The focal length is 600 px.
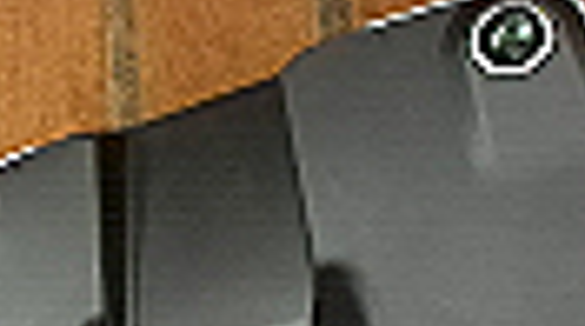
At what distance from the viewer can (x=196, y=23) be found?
0.860m

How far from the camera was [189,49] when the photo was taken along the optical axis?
0.859 metres

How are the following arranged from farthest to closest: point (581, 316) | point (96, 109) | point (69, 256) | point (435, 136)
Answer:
point (96, 109), point (69, 256), point (435, 136), point (581, 316)

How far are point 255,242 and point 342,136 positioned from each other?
11.4 cm

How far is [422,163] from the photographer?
433 millimetres

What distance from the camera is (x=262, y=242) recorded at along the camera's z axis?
488mm

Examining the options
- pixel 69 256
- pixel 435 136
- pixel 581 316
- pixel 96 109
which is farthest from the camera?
pixel 96 109

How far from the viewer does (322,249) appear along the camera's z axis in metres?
0.436

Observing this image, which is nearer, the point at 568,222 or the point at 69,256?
the point at 568,222

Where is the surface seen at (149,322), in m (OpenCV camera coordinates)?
(-0.123, 0.138, 0.508)

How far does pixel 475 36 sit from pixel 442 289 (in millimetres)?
180

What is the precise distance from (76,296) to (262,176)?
0.191m

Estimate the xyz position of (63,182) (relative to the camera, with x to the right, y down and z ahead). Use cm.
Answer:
(-21.2, 1.9, 55.0)

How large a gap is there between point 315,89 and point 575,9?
7.51 inches

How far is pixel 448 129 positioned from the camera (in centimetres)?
43.4

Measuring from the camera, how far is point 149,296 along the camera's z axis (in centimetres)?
51.6

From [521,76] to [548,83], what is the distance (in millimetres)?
18

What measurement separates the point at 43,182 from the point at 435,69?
367 millimetres

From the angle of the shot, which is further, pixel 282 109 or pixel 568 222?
pixel 282 109

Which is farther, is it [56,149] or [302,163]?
[56,149]

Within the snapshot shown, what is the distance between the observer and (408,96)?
0.450 meters

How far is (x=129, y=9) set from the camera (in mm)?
907

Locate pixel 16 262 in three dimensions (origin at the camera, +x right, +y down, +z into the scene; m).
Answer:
(-0.254, 0.092, 0.542)
